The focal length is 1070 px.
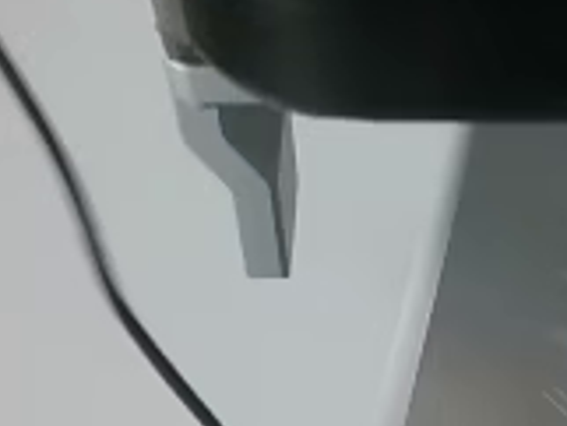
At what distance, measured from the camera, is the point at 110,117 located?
0.406m

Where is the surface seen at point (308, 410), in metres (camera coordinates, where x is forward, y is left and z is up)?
(0.332, -0.008, -0.061)

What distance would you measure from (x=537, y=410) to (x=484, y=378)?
0.061 feet

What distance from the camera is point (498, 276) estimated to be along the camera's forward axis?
0.339 metres

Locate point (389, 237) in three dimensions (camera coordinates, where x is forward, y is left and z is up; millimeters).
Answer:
(355, -35, -8)

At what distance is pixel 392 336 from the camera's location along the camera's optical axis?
337 millimetres

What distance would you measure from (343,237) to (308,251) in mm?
13

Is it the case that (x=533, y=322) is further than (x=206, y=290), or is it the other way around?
(x=206, y=290)

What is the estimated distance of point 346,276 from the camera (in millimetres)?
352

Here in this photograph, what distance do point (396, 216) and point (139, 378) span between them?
0.324ft

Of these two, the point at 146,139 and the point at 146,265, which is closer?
the point at 146,265

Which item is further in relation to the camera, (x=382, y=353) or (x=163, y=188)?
(x=163, y=188)

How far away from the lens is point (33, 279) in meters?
0.378

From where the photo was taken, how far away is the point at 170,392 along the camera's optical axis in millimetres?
346

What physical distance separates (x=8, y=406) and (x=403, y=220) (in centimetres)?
14.1

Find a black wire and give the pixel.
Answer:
[93,227]

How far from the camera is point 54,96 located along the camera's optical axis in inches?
16.45

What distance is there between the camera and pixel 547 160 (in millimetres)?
355
